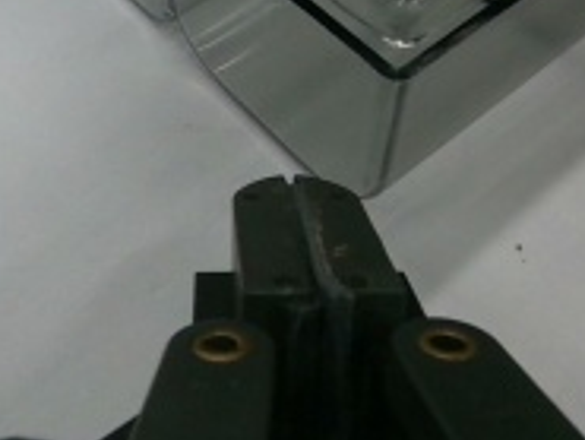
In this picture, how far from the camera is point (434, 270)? ~128 mm.
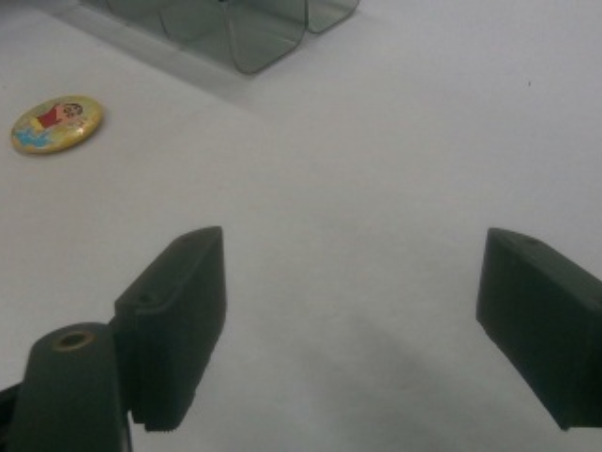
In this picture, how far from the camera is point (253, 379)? ~127 mm.
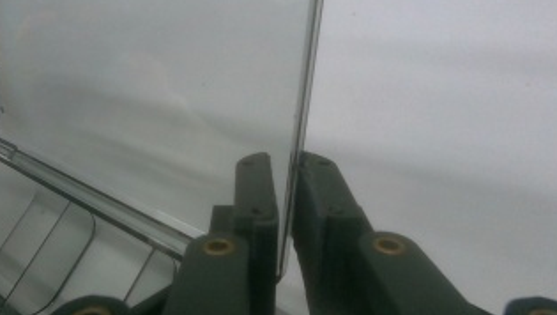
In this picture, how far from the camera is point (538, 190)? ~149 mm.
